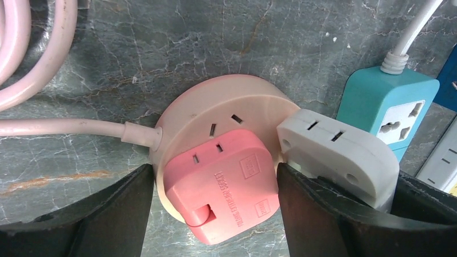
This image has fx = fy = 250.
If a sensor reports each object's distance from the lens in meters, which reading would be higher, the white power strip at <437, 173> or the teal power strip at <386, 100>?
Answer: The white power strip.
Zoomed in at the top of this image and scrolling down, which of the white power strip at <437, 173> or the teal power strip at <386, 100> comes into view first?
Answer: The teal power strip.
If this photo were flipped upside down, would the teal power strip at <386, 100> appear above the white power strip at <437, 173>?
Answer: No.
